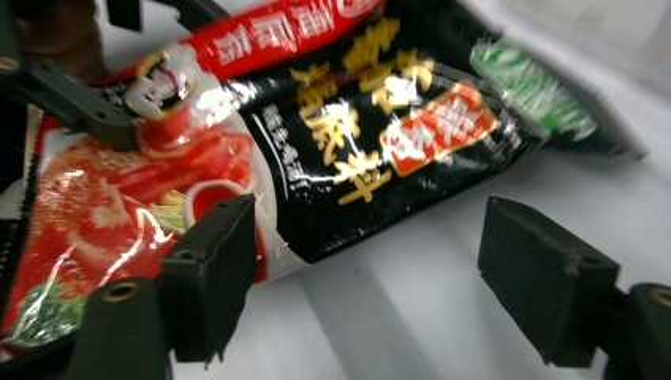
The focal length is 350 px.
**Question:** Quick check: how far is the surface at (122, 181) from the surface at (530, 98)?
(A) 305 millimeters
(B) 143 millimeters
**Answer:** B

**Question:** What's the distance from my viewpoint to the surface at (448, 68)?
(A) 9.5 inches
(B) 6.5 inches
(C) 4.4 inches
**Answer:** C

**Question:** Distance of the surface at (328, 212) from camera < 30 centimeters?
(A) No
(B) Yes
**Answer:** B

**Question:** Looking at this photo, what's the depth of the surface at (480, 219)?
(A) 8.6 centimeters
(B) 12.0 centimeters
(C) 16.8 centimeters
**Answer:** B

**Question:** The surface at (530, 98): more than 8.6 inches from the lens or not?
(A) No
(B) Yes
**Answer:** A

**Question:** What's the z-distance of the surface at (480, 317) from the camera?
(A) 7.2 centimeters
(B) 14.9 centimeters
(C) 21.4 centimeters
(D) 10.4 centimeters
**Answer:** D

